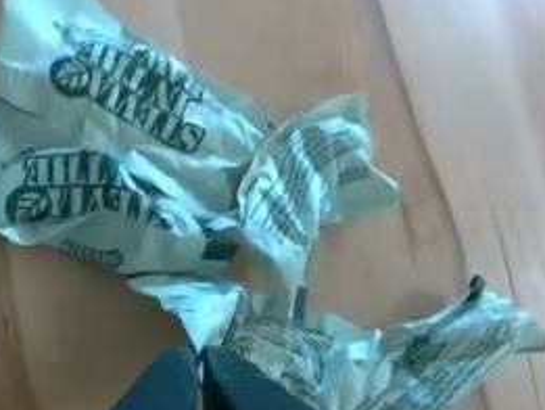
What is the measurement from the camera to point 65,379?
0.12 metres

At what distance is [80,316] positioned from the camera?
12.1cm

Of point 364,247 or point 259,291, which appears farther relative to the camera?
point 364,247

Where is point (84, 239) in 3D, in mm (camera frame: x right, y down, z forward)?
(-34, 6, 119)

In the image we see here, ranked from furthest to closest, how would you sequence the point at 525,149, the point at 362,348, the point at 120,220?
the point at 525,149, the point at 362,348, the point at 120,220

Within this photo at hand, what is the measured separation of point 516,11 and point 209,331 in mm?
126

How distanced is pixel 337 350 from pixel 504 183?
64 mm

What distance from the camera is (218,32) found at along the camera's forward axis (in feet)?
0.50

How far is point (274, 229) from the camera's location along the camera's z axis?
0.424ft

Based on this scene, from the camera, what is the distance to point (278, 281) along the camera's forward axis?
0.13 metres

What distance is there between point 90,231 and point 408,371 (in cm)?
7.0

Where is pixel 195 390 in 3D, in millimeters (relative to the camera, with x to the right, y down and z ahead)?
(-10, 24, 88)

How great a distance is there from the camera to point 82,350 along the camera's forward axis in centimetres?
12.0

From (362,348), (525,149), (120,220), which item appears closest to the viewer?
(120,220)

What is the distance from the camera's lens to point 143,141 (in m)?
0.13

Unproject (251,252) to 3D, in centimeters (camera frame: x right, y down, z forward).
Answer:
(-0.4, 0.9, 12.6)

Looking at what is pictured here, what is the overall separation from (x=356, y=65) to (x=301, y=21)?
0.053 ft

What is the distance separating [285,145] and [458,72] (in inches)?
2.38

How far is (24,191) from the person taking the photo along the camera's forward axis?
116 millimetres

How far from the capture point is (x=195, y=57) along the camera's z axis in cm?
14.7

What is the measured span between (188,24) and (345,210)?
0.170 feet

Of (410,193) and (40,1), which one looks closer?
(40,1)

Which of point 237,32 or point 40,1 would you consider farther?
point 237,32
